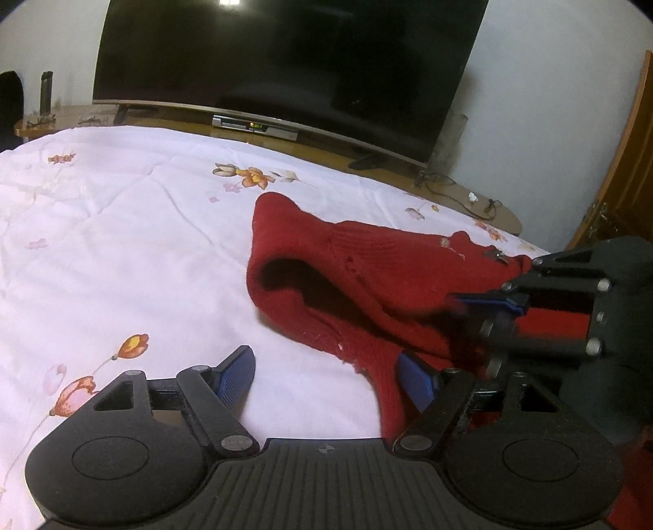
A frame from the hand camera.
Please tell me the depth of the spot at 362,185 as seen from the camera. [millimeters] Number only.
403
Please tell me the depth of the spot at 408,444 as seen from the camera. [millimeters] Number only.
60
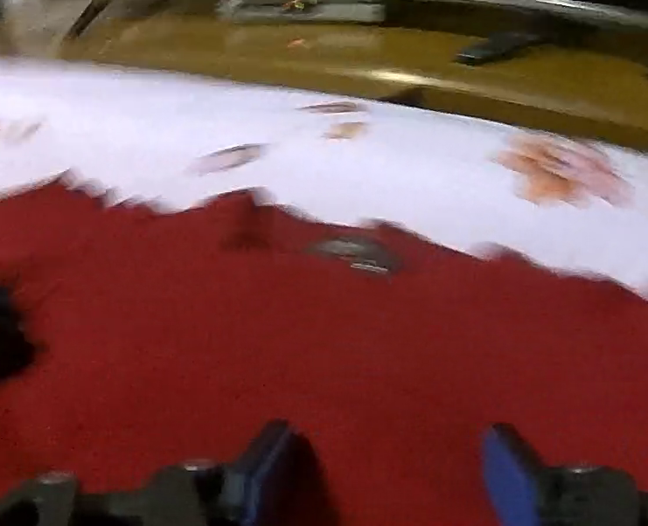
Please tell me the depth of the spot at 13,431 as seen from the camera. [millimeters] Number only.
154
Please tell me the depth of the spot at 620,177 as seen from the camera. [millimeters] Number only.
281
